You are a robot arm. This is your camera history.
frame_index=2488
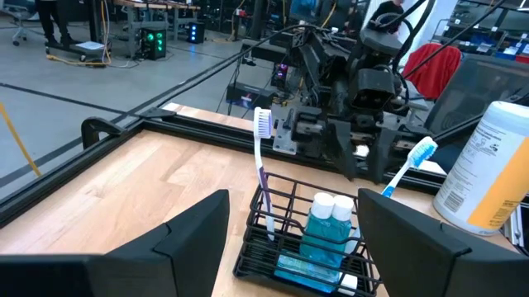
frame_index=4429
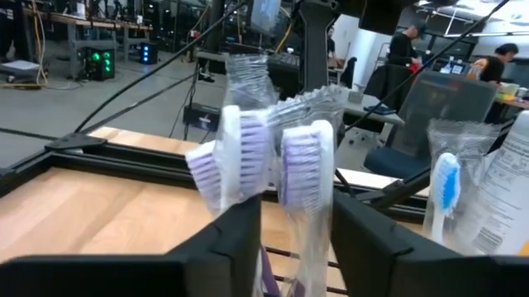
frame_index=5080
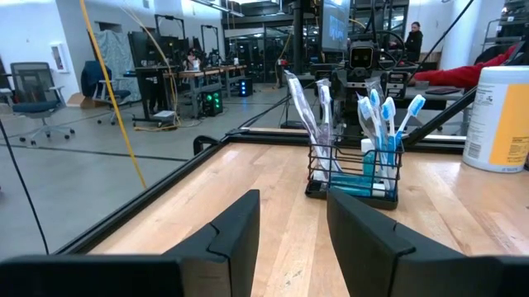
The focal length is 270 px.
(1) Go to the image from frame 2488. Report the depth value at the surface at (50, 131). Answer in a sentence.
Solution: The surface at (50, 131) sits about 2.08 m away.
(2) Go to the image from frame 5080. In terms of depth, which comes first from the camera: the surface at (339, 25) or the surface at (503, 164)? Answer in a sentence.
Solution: The surface at (503, 164) is the nearer one.
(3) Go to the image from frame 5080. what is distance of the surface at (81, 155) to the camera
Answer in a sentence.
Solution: The camera is 3.33 m from the surface at (81, 155).
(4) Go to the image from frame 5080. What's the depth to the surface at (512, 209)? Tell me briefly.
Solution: Close to 0.43 m.
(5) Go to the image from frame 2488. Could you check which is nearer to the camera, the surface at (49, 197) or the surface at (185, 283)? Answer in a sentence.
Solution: The nearer one is the surface at (185, 283).
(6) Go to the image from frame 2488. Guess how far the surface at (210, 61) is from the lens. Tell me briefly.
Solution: Roughly 4.97 m from the viewpoint.
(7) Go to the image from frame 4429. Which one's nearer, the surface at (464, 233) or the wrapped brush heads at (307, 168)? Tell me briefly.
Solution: the wrapped brush heads at (307, 168)
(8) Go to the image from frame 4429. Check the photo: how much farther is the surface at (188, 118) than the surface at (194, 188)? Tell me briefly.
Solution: Estimated 2.59 m.
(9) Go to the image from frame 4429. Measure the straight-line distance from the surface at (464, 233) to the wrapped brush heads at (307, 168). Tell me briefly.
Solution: 0.42 m or so.
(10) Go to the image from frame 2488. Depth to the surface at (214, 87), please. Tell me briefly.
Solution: Approximately 3.73 m.
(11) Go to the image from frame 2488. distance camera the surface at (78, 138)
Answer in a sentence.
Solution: Its depth is about 2.07 m.
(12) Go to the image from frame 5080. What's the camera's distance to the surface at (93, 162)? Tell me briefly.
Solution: Approximately 3.07 m.
